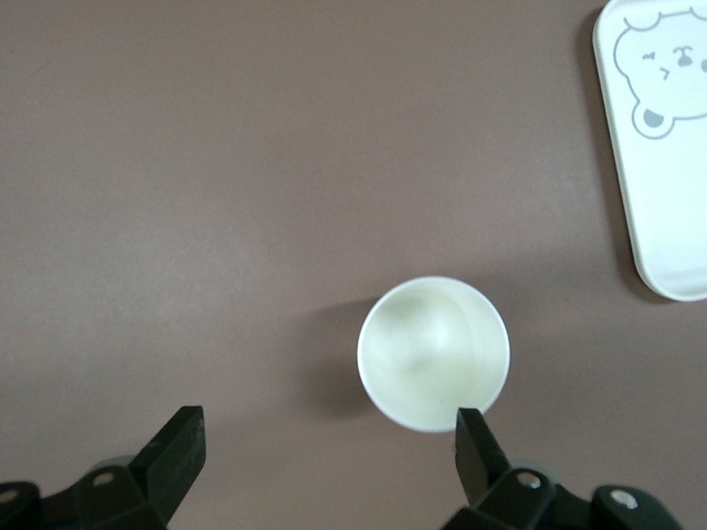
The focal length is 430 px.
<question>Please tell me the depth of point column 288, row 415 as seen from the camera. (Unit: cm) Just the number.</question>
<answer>29.2</answer>
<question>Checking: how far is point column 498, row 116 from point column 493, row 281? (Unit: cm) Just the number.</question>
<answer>11.7</answer>
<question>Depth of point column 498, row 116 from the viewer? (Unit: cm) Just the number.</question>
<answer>30.3</answer>
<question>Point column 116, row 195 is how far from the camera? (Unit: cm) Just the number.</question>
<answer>29.0</answer>
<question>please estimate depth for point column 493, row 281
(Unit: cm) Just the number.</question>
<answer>30.1</answer>
